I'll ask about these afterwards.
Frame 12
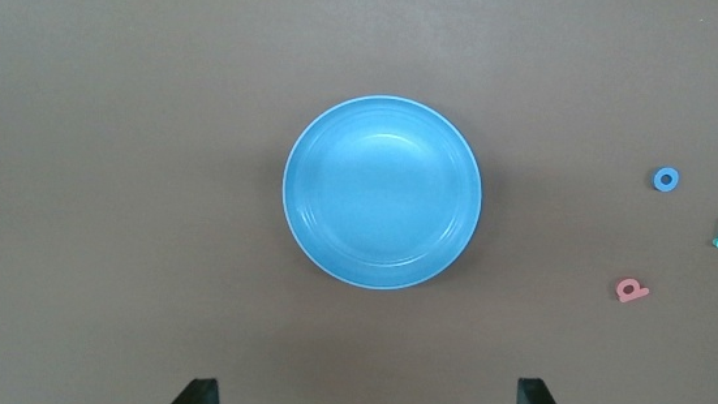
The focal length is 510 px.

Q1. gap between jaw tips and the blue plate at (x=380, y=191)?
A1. About 364 millimeters.

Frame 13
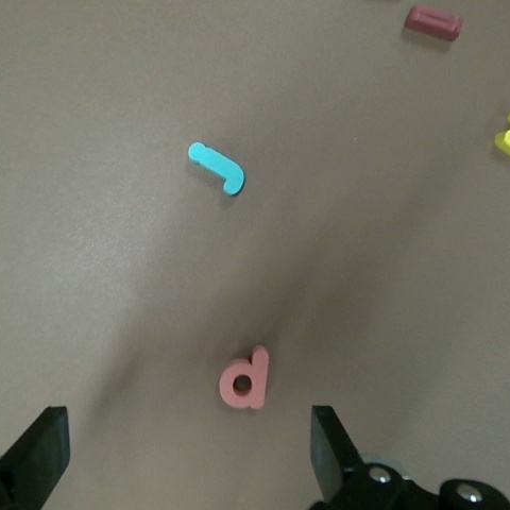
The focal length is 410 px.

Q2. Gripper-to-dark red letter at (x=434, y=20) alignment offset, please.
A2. Right by 126 millimeters / up by 184 millimeters.

